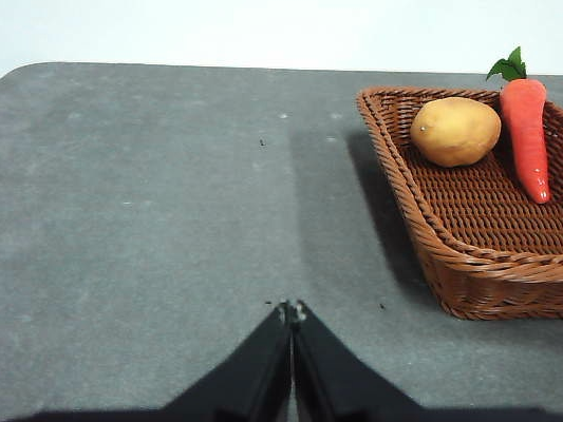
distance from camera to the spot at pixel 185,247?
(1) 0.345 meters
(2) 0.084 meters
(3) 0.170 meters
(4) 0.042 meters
1

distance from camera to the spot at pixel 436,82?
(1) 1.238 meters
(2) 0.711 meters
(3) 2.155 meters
2

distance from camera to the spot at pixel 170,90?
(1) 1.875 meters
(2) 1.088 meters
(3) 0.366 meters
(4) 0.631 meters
4

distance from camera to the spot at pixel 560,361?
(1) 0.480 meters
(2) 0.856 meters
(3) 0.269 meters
3

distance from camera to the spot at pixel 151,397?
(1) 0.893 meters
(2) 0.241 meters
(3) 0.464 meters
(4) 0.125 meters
2

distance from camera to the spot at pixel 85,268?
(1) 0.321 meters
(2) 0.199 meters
1

